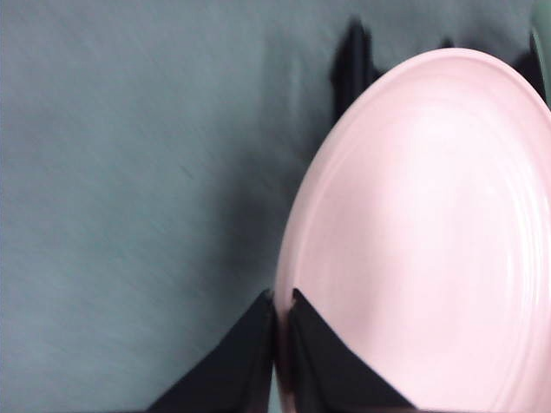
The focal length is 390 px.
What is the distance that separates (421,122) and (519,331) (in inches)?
5.25

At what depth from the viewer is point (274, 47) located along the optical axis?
41.2 cm

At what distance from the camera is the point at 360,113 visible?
0.544ft

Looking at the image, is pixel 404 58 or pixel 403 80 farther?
pixel 404 58

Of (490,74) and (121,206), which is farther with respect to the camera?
(121,206)

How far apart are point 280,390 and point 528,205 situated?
0.192 metres

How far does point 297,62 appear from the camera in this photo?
409 millimetres

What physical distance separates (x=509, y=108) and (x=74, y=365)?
1.085ft

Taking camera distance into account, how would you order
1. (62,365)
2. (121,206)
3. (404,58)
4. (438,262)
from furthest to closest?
(404,58), (121,206), (62,365), (438,262)

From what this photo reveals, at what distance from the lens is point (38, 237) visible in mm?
320

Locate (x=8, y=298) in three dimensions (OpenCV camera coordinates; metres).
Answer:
(-0.203, 0.070, 0.303)

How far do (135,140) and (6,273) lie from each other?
147mm

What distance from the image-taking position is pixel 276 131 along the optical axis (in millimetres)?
379

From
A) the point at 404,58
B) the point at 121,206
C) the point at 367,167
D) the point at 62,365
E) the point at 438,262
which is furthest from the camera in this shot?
the point at 404,58

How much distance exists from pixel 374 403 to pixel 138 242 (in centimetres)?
29.2

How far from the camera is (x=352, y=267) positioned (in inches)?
6.87

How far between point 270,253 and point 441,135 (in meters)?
0.183

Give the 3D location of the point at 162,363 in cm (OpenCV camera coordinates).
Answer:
(-8.5, 11.9, 30.1)

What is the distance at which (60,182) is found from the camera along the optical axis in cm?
33.7

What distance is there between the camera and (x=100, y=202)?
0.336 meters

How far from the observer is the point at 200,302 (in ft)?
1.046

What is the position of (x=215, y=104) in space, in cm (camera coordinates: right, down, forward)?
(-5.7, -9.8, 38.0)

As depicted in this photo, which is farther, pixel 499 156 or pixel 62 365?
pixel 62 365
